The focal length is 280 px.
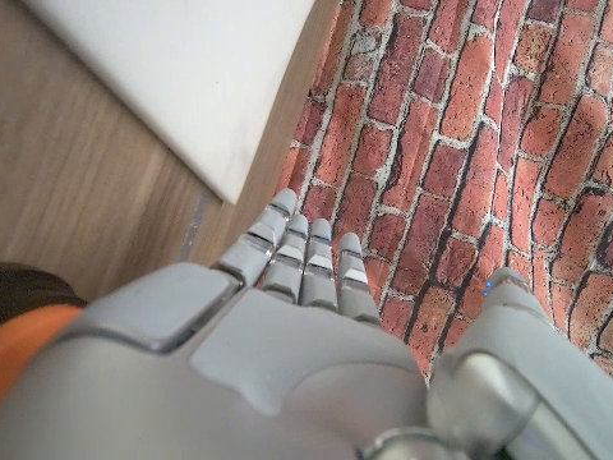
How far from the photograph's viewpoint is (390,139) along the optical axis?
52.0cm

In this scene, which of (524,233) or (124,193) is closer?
(124,193)

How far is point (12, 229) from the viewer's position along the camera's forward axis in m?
0.13

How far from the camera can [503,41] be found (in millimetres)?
524

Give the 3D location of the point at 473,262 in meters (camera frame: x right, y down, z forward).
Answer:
(0.314, 0.057, 0.491)

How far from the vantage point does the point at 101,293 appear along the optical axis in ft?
0.62

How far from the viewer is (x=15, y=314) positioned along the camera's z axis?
0.378ft

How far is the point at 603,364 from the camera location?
51.4cm

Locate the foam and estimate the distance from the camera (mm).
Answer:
(190, 77), 187 mm

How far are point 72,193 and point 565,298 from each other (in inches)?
30.43

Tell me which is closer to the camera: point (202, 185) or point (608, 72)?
point (202, 185)

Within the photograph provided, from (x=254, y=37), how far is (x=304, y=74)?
263 mm

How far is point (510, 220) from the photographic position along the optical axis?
1.668ft

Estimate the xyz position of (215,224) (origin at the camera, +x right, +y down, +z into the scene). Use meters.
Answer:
(-0.091, -0.005, 0.311)

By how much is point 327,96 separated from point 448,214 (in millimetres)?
314

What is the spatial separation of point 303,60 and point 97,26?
0.38m

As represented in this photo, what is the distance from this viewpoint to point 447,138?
1.634ft
